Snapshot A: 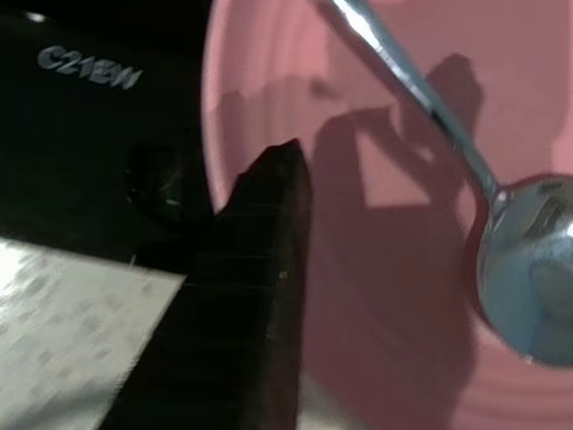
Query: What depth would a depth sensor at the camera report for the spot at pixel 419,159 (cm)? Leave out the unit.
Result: 19.2
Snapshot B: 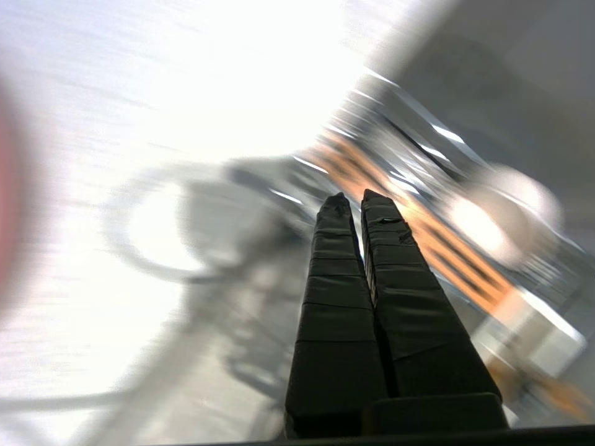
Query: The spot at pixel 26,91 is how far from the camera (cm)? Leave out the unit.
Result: 21.4
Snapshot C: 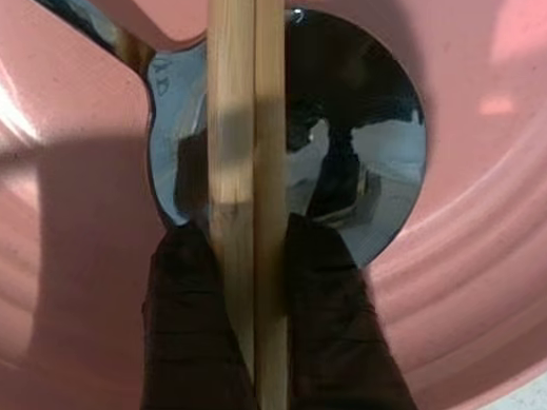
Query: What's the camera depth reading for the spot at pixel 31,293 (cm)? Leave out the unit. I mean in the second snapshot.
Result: 21.6
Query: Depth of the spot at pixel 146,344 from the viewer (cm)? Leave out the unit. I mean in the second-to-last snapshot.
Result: 21.0
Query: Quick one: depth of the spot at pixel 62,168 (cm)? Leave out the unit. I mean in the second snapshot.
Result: 21.3
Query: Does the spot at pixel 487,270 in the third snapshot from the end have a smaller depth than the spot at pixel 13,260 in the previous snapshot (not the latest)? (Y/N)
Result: Y
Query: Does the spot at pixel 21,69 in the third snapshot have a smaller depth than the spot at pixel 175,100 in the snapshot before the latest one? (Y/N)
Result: Y
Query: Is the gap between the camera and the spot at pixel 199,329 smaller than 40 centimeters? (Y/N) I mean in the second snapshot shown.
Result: Y
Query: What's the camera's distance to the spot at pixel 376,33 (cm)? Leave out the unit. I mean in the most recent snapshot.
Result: 14.1
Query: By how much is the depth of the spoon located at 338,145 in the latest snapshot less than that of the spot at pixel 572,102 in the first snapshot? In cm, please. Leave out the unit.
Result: 5.6
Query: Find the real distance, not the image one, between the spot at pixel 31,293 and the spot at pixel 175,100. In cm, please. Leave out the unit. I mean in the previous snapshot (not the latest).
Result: 12.4
